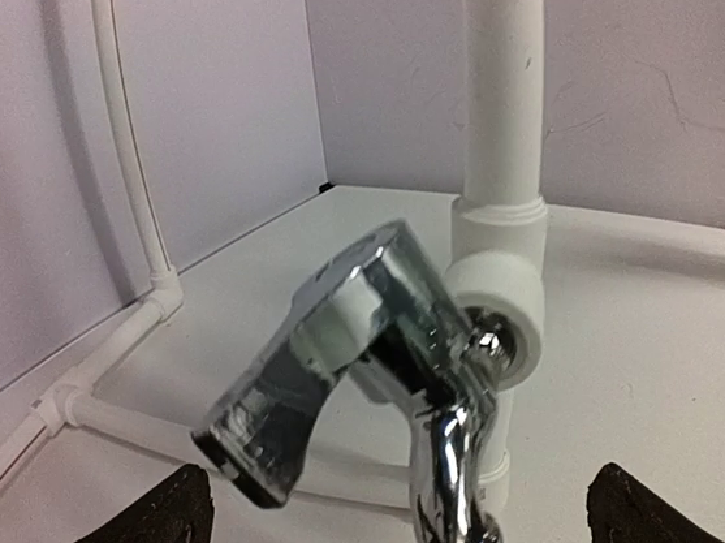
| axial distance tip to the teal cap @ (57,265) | Not found |
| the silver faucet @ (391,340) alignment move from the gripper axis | Left by 0 cm and up by 4 cm |
